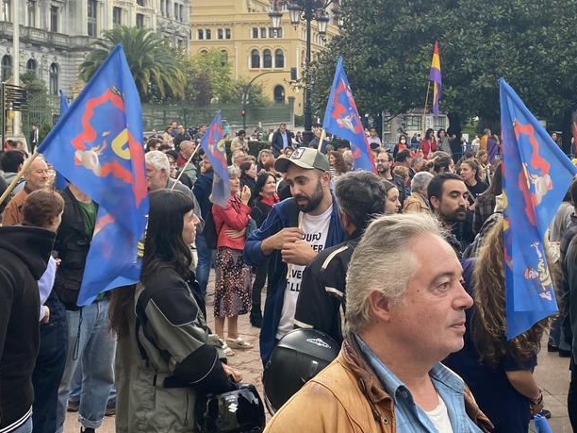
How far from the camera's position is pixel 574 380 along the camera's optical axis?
19.2 ft

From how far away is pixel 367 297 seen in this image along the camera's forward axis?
228 cm

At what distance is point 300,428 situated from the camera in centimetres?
203

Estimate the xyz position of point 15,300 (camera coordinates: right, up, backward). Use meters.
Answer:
(-0.95, -0.29, -3.74)

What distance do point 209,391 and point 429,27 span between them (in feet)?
97.7

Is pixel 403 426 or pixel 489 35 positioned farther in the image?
pixel 489 35

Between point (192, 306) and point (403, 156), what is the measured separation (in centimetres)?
1039

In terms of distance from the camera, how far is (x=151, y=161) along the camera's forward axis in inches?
288

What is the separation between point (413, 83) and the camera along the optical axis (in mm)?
32854

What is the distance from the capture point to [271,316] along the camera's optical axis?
4948 millimetres

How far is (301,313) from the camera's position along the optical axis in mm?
3736

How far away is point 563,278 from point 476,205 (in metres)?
2.89

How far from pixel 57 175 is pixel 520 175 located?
4078 mm

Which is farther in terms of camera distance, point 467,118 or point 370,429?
point 467,118

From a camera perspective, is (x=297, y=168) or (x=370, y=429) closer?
(x=370, y=429)

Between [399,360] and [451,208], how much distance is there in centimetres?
359

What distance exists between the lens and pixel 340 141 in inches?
863

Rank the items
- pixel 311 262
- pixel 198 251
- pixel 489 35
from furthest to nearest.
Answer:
pixel 489 35
pixel 198 251
pixel 311 262

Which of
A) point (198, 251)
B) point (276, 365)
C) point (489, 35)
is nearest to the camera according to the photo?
point (276, 365)

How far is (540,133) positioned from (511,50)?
2932cm

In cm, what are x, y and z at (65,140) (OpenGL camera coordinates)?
(-97, 34, -465)

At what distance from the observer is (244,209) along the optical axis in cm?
948

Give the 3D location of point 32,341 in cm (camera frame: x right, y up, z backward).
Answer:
(-93, -45, -388)
